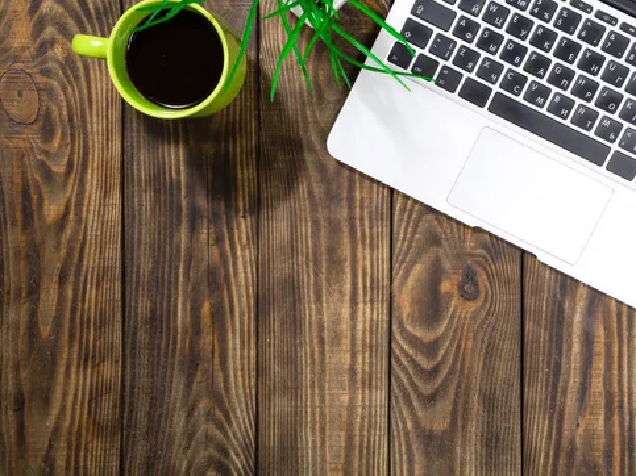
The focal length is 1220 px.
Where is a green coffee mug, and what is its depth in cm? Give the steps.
Pixel: (128, 87)
Opposite edges: (74, 38), (242, 83)
Size in the image = √((242 − 74)² + (83 − 38)²) = 174 px
True size ≈ 11.9 cm
Depth = focal length × true size ÷ size in the image = 1220 × 11.9 ÷ 174 = 83.4 cm
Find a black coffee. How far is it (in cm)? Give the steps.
Pixel: (175, 61)
Opposite edges: (133, 83), (219, 37)
Size in the image = √((219 − 133)² + (83 − 37)²) = 98 px
True size ≈ 6.8 cm
Depth = focal length × true size ÷ size in the image = 1220 × 6.8 ÷ 98 = 84.7 cm
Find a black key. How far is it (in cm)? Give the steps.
Pixel: (549, 129)
Opposite edges: (491, 100), (606, 158)
Size in the image = √((606 − 491)² + (158 − 100)²) = 129 px
True size ≈ 9.1 cm
Depth = focal length × true size ÷ size in the image = 1220 × 9.1 ÷ 129 = 86.1 cm
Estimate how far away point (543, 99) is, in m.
0.867
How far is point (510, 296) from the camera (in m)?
0.911
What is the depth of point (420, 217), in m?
0.908
